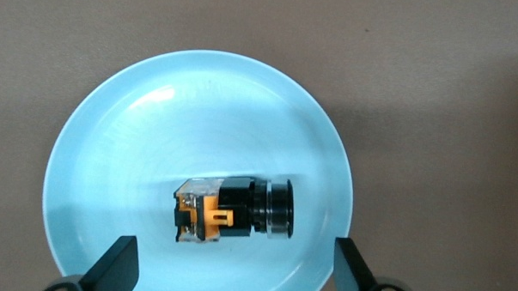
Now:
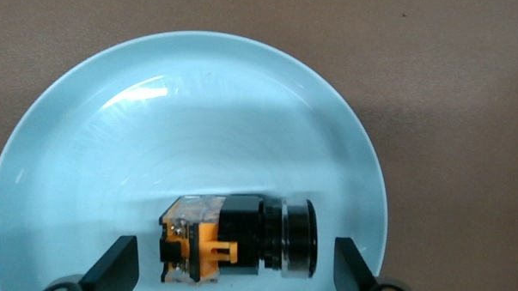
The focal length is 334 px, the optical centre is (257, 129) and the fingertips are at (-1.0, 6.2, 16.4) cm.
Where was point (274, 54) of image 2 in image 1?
[261, 66]
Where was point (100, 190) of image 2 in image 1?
[126, 175]
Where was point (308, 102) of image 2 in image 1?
[289, 103]
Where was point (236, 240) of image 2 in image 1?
[231, 209]
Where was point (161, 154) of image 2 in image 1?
[173, 145]
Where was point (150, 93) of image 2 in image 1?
[164, 97]
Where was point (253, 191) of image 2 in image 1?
[246, 174]
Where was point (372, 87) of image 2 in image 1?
[342, 90]
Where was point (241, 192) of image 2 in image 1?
[237, 175]
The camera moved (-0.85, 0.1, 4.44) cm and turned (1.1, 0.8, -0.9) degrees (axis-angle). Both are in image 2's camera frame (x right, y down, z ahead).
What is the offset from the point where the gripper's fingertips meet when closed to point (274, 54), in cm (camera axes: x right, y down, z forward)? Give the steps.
Same point in image 1: (261, 66)
Lens distortion: small
Without the rotation = (261, 66) rotated by (-1.1, -0.8, 0.9) degrees = (257, 73)
Disparity in y = 73 − 54 = 19 px
Pixels from centre = 73 − 129 = -56 px
Depth = (focal length × move down − pixels from centre × move ahead) / disparity = (334 × 0.1 − (-56) × 4.44) / 19 = (33.4 − (-248.64)) / 19 = 282.04 / 19 = 14.8 cm
Right of the camera = (x − centre x) × depth / focal length = (274 − 257) × 14.8 / 334 = 0.8 cm
Down from the camera = (y − centre y) × depth / focal length = (54 − 129) × 14.8 / 334 = -3.3 cm
Offset = (right, down, depth) − fingertips = (0.8, -3.3, 14.8) − (-1.0, 6.2, 16.4) = (1.8, -9.5, -1.6) cm
Is that point where the fingertips would close? no
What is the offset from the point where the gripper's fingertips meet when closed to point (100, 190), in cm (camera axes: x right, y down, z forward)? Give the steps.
Same point in image 1: (126, 175)
Lens distortion: small
Without the rotation = (126, 175) rotated by (-1.1, -0.8, 0.9) degrees = (119, 180)
Disparity in x = 119 − 100 = 19 px
Pixels from centre = 119 − 257 = -138 px
Depth = (focal length × move right − pixels from centre × move ahead) / disparity = (334 × (-0.85) − (-138) × 4.44) / 19 = (-283.9 − (-612.72)) / 19 = 328.82 / 19 = 17.3 cm
Right of the camera = (x − centre x) × depth / focal length = (100 − 257) × 17.3 / 334 = -8.1 cm
Down from the camera = (y − centre y) × depth / focal length = (190 − 129) × 17.3 / 334 = 3.2 cm
Offset = (right, down, depth) − fingertips = (-8.1, 3.2, 17.3) − (-1.0, 6.2, 16.4) = (-7.1, -3.0, 0.9) cm
Is that point where the fingertips would close? no
